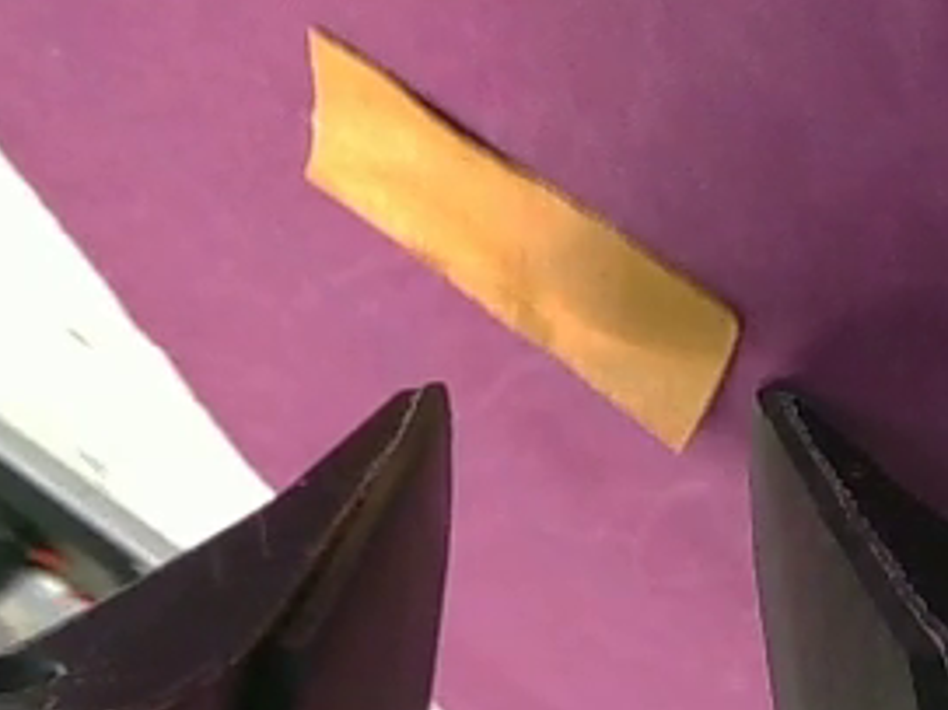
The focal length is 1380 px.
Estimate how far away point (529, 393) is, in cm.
17.7
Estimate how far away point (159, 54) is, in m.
0.176
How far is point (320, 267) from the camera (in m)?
0.191
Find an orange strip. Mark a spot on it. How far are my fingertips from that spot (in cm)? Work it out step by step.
Where the fingertips would meet: pixel (599, 421), depth ≈ 14.9 cm
Orange strip: pixel (519, 239), depth ≈ 15.0 cm
Ahead = object depth - fingertip depth = 15.0 - 14.9 = 0.1 cm
Right of the fingertips ≈ -0.9 cm
Down from the fingertips ≈ -2.0 cm
Total distance = √(ahead² + right² + down²) = √(0.1² + (-0.9)² + (-2.0)²) = 2.2 cm
